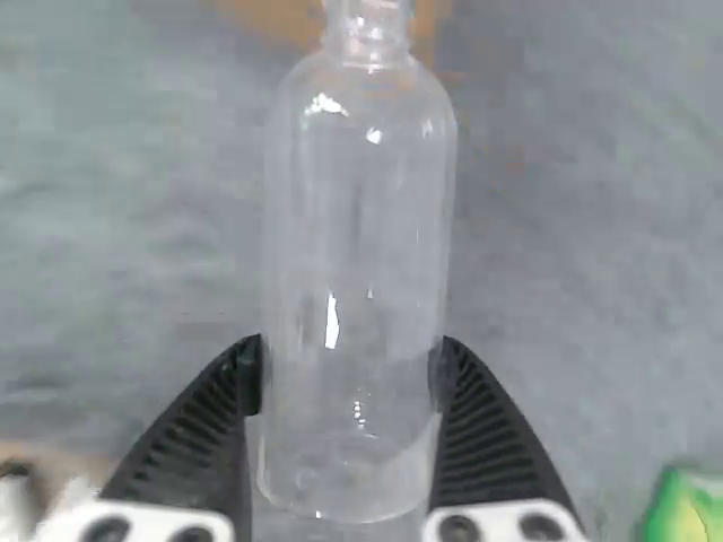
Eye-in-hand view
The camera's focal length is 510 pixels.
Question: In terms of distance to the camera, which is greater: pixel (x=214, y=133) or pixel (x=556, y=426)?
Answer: Pixel (x=556, y=426).

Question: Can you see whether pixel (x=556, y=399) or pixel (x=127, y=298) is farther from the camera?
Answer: Pixel (x=556, y=399).

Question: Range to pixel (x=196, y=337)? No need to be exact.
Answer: 240 millimetres.

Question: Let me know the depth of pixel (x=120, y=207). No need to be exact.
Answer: 228 millimetres.

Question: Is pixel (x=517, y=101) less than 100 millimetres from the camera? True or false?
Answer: False.

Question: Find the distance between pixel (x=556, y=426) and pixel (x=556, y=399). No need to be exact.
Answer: 16 millimetres.

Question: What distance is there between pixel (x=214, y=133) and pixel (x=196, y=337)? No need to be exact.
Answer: 94 millimetres.

